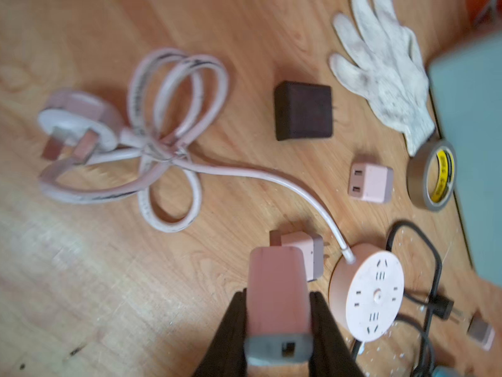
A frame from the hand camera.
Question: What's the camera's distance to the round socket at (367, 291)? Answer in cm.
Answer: 23.9 centimetres, roughly.

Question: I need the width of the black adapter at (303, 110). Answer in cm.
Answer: 5.5 centimetres, roughly.

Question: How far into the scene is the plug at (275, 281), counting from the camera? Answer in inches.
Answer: Roughly 3.3 inches.

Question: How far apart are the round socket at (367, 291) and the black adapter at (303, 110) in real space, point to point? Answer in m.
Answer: Somewhere around 0.198 metres.

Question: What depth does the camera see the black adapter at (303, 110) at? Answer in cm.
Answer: I'd estimate 18.7 centimetres.

